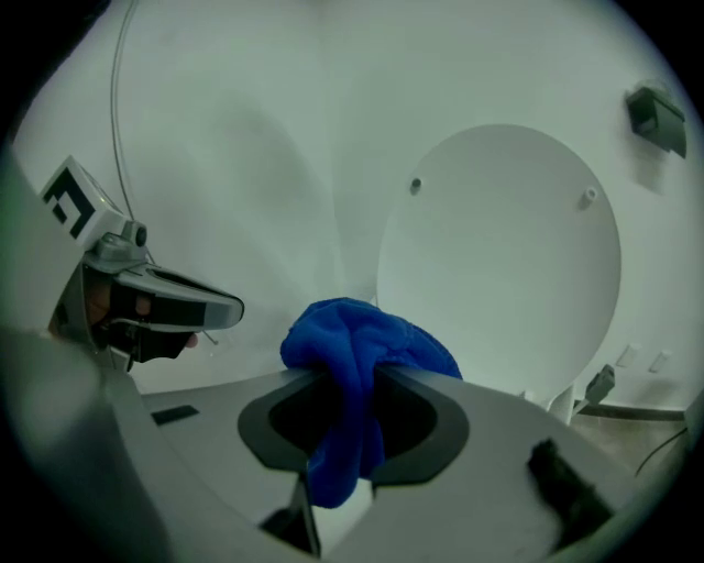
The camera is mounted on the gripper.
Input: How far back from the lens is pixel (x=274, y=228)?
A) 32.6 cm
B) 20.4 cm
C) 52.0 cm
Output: C)
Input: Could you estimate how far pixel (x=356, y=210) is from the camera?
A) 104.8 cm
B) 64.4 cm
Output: B)
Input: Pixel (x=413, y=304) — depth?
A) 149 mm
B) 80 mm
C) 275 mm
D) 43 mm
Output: C)
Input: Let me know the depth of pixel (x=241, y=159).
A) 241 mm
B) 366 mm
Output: B)
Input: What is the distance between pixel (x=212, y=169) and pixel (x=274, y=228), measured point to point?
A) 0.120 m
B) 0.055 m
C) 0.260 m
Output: C)
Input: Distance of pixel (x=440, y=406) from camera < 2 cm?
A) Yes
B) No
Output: B)
